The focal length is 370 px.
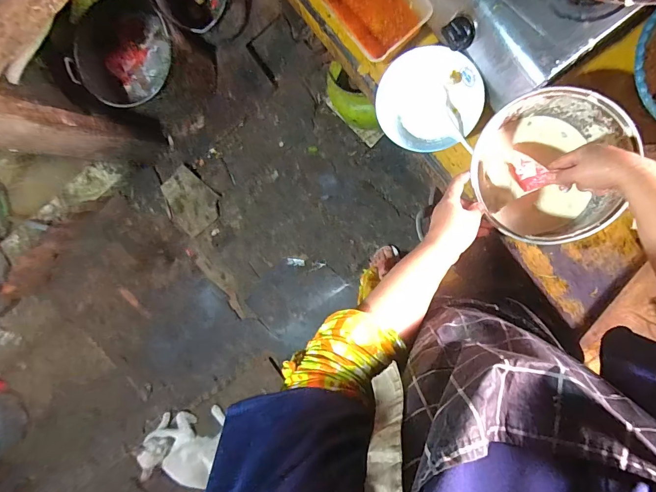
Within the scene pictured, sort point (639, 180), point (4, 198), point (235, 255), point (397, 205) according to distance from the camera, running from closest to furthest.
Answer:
1. point (639, 180)
2. point (397, 205)
3. point (235, 255)
4. point (4, 198)

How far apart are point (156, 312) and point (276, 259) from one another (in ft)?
1.701

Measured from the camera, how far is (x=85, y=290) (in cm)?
148.5

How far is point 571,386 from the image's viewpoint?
211mm

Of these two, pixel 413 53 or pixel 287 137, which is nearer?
pixel 413 53

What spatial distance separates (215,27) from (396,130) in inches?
40.71

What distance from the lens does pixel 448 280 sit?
0.834 meters

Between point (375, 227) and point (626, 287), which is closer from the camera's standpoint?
point (626, 287)

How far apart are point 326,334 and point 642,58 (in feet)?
1.830

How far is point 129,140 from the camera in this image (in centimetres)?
144.2

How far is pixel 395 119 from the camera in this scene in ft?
1.967

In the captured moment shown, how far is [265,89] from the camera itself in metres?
1.374

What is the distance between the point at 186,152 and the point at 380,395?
137.6cm

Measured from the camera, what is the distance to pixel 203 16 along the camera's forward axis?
1365 millimetres

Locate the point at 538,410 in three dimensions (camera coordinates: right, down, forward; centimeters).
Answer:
(13.1, 10.2, 21.8)

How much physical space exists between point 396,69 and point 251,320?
105.5 centimetres

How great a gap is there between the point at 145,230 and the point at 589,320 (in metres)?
1.466

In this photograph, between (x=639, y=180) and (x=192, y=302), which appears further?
(x=192, y=302)

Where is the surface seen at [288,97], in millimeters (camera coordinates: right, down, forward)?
(-135, -531, 1350)

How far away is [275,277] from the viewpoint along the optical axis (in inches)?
54.17

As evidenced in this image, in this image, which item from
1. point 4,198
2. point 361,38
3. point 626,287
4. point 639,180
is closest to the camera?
point 639,180

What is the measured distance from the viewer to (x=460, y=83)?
56.3 centimetres

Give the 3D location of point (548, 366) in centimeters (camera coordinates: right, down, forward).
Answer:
(13.9, 7.6, 22.0)
